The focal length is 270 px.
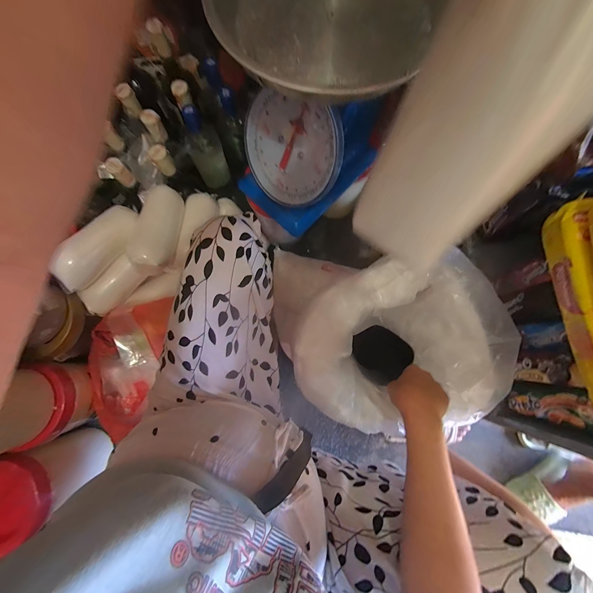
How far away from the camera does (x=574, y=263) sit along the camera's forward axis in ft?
0.96

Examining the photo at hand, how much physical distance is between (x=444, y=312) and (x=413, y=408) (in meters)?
0.17

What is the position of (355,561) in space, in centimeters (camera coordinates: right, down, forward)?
(7.4, 33.0, 33.0)

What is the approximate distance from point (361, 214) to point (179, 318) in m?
0.29

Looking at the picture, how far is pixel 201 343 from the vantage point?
38.4 centimetres

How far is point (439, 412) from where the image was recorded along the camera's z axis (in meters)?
0.35

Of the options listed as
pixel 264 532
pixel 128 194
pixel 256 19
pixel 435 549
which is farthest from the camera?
pixel 128 194

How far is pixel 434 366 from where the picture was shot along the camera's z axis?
18.78 inches

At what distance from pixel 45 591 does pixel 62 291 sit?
1.867 ft

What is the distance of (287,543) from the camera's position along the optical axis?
0.22m

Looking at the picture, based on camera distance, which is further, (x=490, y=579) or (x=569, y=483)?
(x=569, y=483)

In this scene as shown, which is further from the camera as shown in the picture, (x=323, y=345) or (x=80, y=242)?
(x=80, y=242)

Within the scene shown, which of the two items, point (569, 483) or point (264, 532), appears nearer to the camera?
point (264, 532)

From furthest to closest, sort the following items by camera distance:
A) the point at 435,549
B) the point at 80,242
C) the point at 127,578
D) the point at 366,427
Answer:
the point at 80,242, the point at 366,427, the point at 435,549, the point at 127,578

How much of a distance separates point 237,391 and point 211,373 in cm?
5.7

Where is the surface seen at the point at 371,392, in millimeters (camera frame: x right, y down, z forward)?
(141, 181, 498)

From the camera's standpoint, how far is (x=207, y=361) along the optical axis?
0.39m

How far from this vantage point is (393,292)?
42.4cm

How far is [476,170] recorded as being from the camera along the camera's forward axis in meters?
0.15

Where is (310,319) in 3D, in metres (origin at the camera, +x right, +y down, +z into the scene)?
(0.024, 0.039, 0.453)

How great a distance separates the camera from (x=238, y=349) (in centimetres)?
41.5

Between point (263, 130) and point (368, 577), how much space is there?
699 mm

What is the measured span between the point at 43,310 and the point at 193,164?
1.486 ft
